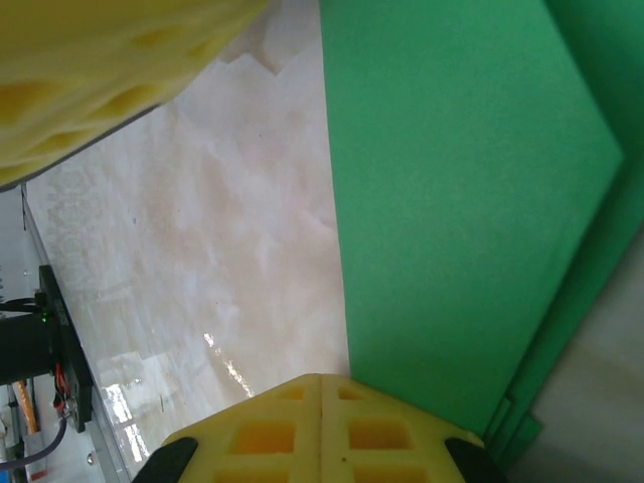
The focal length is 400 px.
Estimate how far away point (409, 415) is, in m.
0.07
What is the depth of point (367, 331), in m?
0.08
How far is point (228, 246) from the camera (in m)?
0.13
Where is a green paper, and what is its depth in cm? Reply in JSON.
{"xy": [475, 153], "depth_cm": 6.1}
